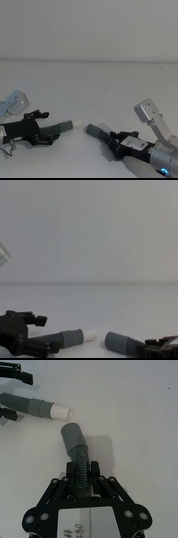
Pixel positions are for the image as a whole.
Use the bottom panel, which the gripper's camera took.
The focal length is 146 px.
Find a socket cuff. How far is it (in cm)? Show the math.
Location: (73, 436)
Edge pixels: (63, 442), (82, 434)
Span in pixels = sqrt((82 - 63)^2 + (442 - 434)^2) = 21 px
True span: about 2.5 cm
Distance from the camera = focal length * true span / span in pixels = 146 * 2.5 / 21 = 17.4 cm
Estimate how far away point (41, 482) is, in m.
0.18
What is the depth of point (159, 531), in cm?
13.7
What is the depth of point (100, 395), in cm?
23.0
